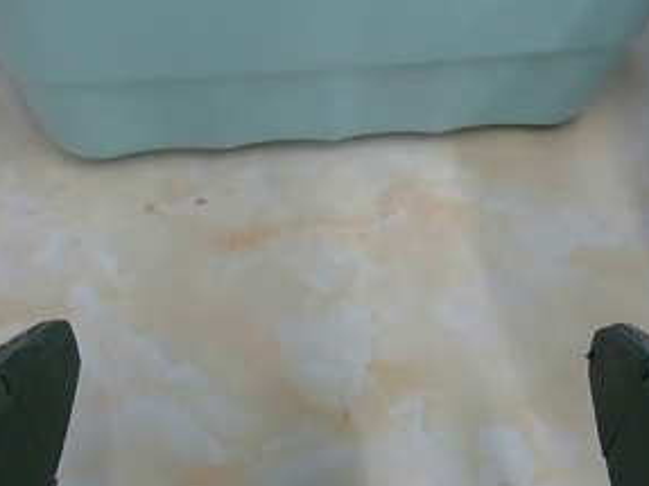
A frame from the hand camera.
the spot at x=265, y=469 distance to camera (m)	0.215
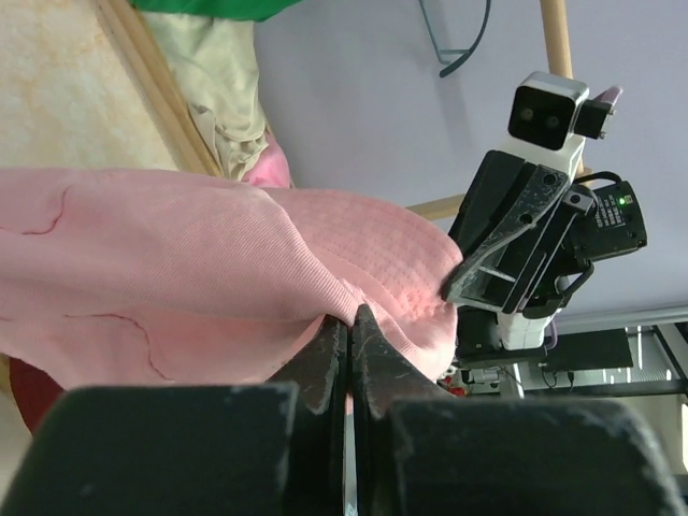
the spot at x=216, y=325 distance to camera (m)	0.157
